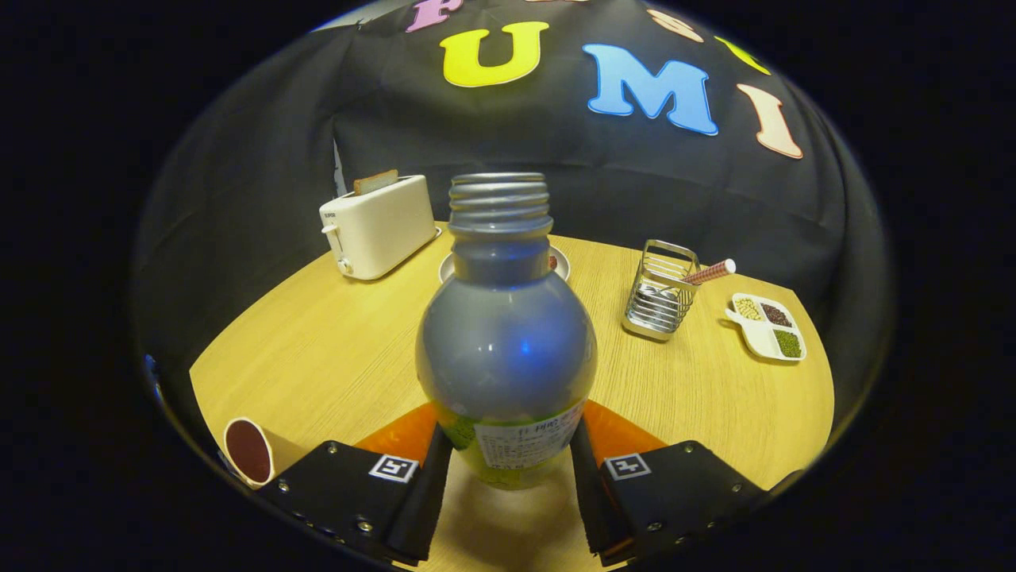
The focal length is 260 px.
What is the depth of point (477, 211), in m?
0.068
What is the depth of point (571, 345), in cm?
7.6
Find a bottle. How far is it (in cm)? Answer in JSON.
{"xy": [506, 342], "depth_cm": 7.0}
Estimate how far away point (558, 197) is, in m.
0.601
